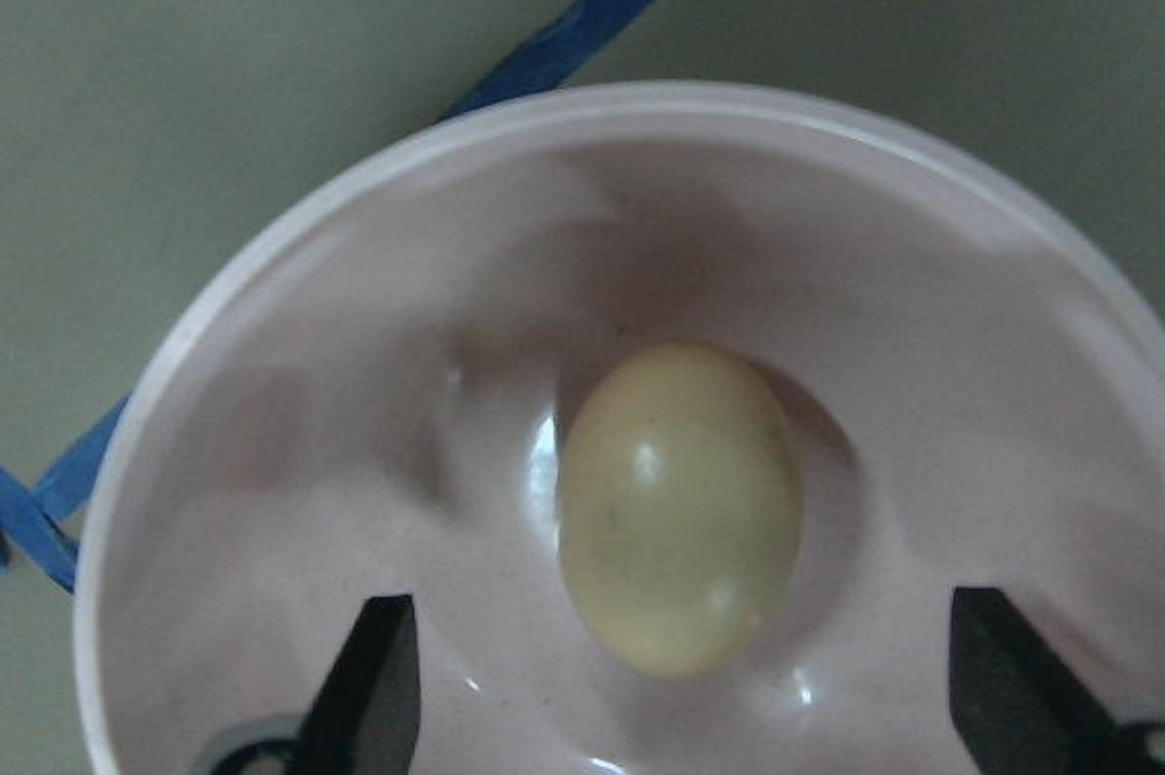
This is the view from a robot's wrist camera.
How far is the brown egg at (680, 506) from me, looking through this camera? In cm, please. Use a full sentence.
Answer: In camera coordinates, the brown egg at (680, 506) has a depth of 14.8 cm.
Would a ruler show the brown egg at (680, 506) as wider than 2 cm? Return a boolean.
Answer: True
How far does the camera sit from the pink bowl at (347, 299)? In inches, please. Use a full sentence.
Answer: Relative to the camera, the pink bowl at (347, 299) sits at a depth of 5.4 in.
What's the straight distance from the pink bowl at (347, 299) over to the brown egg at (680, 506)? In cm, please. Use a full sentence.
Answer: The Euclidean distance from the pink bowl at (347, 299) to the brown egg at (680, 506) measures 5.9 cm.
